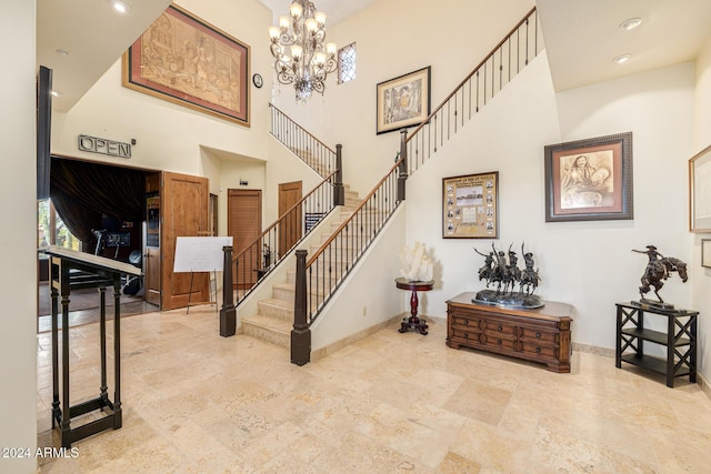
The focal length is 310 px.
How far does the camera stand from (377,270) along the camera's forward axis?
4504mm

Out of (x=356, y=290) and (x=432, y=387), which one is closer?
(x=432, y=387)

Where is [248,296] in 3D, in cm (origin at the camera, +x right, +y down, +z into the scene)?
(-159, 89, 465)

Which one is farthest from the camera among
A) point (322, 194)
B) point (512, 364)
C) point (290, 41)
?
point (322, 194)

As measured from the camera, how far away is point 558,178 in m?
3.91

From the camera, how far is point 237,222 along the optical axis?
7727 mm

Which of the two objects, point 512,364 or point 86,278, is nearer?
point 86,278

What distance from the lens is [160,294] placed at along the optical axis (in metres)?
5.71

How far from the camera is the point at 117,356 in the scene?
2.31 meters

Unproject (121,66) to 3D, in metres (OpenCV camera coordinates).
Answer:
(-3.90, -2.85, 5.22)

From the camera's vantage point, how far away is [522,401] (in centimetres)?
268

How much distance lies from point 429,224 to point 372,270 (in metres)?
1.29

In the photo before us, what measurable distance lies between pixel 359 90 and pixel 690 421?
25.1ft

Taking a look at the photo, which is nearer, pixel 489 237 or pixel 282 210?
pixel 489 237

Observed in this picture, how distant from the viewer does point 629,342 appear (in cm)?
326

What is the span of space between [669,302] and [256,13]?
9195 millimetres

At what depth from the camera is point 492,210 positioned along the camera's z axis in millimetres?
4398

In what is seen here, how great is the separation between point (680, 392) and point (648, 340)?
46 centimetres

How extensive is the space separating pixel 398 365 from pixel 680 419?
2.27 m

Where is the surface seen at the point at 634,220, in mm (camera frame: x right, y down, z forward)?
(3132, -187, 3506)

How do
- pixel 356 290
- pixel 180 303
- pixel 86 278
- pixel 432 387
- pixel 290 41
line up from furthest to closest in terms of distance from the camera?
1. pixel 180 303
2. pixel 290 41
3. pixel 356 290
4. pixel 432 387
5. pixel 86 278

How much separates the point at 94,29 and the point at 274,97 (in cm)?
702

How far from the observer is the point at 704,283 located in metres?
2.93
